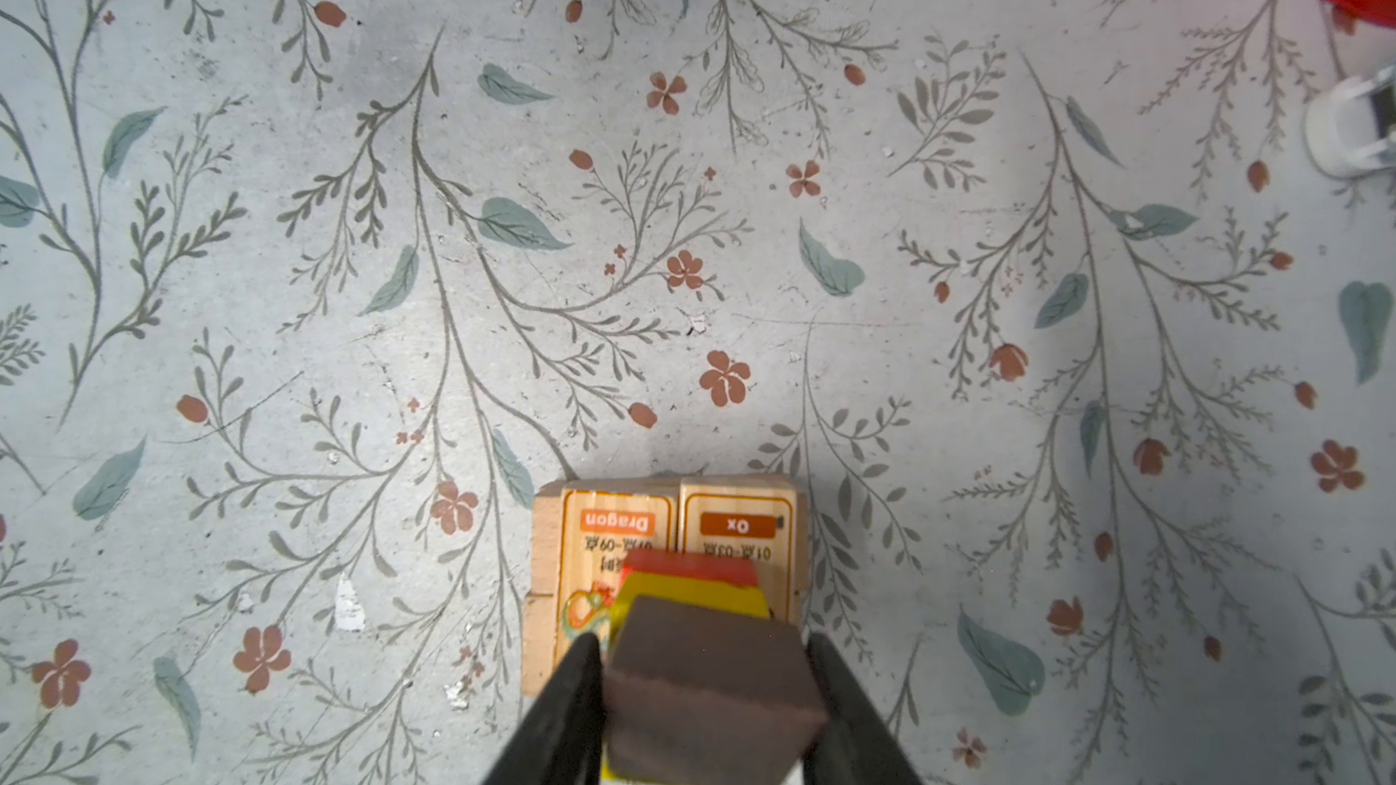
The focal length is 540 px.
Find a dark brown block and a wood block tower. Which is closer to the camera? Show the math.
Dark brown block: at (711, 708), depth: about 7.5 cm
Wood block tower: at (737, 523), depth: about 13.2 cm
Compare the depths: 7.5 < 13.2
Closer: dark brown block
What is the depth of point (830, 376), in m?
0.18
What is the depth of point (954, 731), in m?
0.17
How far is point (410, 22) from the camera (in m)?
0.19
